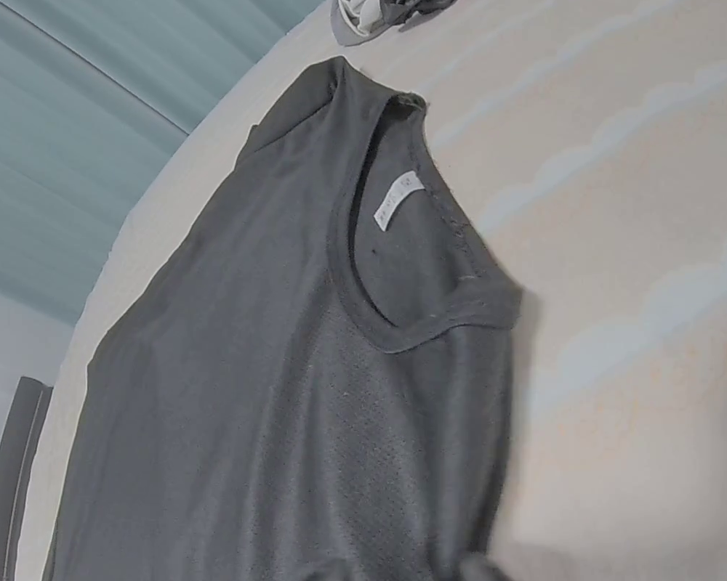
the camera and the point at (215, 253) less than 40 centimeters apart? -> yep
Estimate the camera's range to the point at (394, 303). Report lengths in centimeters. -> 15.8
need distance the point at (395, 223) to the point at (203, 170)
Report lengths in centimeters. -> 56.5
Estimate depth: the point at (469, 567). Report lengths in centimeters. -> 8.3
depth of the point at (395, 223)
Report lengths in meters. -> 0.185
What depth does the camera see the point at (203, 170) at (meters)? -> 0.634
